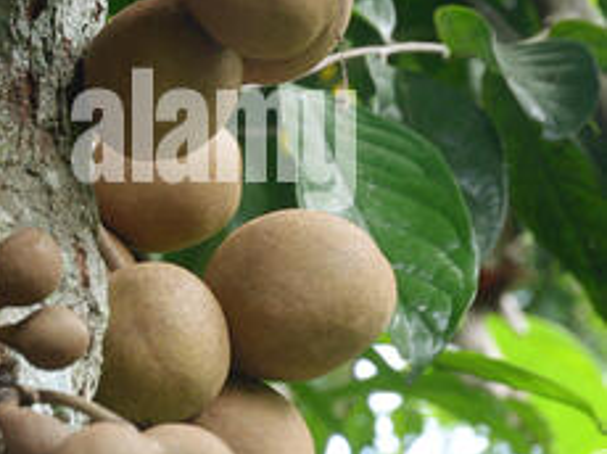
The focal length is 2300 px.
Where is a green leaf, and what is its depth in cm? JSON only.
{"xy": [389, 209], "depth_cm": 85.7}
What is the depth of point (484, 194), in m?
0.988
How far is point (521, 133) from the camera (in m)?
1.017
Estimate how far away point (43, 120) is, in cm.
63.9
